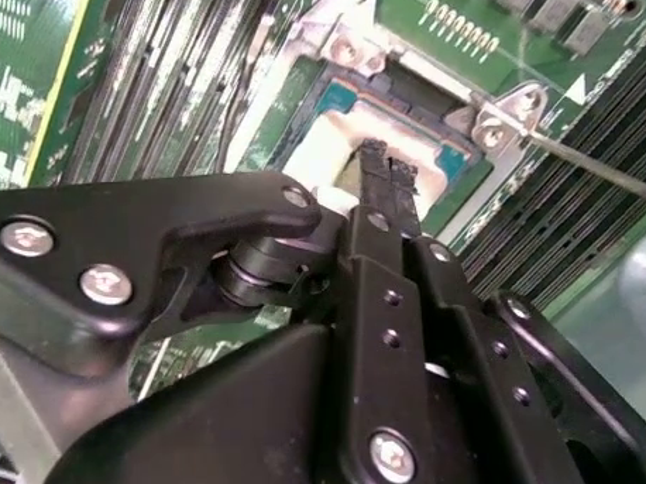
<question>Looking at this photo, what's the depth of point column 642, row 24?
(A) 0.140 m (B) 0.623 m (C) 0.295 m</question>
<answer>A</answer>
<question>Please report the distance between the lens and point column 415, row 59.
(A) 0.527 m (B) 0.143 m (C) 1.013 m (D) 0.274 m</question>
<answer>B</answer>
<question>Can you estimate how far point column 485, row 277 is from point column 257, row 110?
(A) 0.049 m (B) 0.093 m</question>
<answer>B</answer>
<question>Tell me by how much point column 485, row 277 is farther from the camera than point column 336, row 81.
(A) 0.024 m (B) 0.042 m</question>
<answer>B</answer>
<question>What is the distance between the camera and point column 257, row 110?
(A) 0.057 m (B) 0.035 m (C) 0.155 m (D) 0.094 m</question>
<answer>C</answer>
